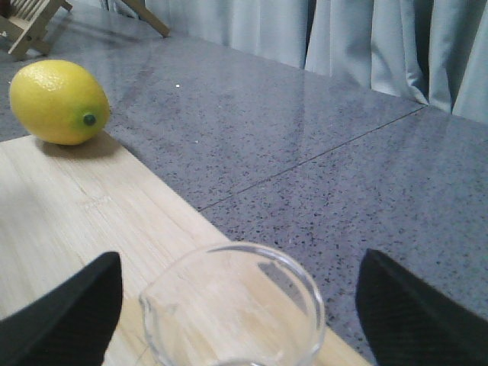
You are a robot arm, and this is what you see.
[request] When the lemon is dragged toward the photo's centre, which side of it leads, right or left?
[reply] Right
[request] Using screen coordinates where y increases downward, is the dy needed to move a cursor from the cup to the lemon positive or negative?
[reply] Negative
[request] Quick one: tapping the cup to move it farther from the lemon. right or left side, as seen in the image?
[reply] Left
[request] Scrolling through this picture from its upper end, which of the cup or the lemon do you come across first?
[reply] The lemon
